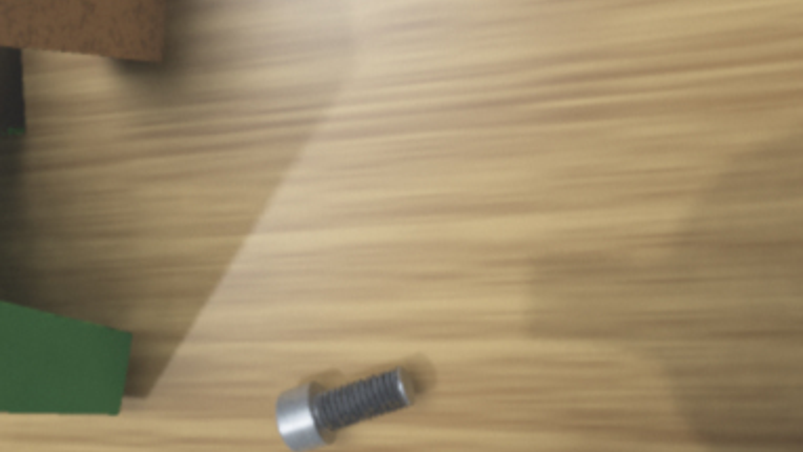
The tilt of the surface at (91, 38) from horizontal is 90 degrees.
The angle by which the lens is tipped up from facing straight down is 13 degrees.
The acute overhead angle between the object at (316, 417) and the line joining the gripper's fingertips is 22 degrees.
